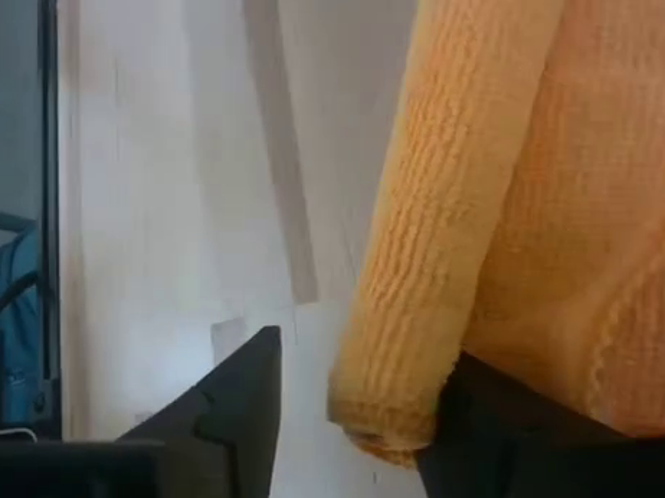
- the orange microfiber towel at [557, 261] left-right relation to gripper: Right.
